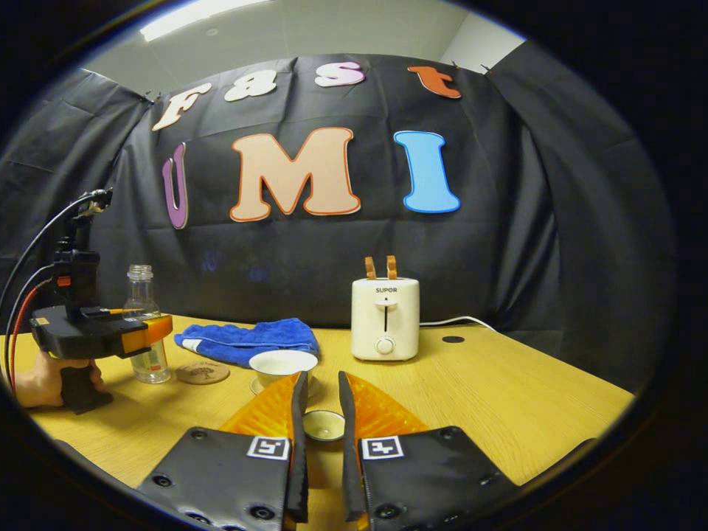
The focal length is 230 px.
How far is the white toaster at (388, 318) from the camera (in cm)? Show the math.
Real span ≈ 12.6 cm
Opposite edges: (351, 318), (419, 318)
Span in the image = 419 − 351 = 68 px
Distance = focal length × real span / span in the image = 230 × 12.6 / 68 = 42.6 cm
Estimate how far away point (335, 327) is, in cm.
69.1
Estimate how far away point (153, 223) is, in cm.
71.6
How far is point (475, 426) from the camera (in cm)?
16.4
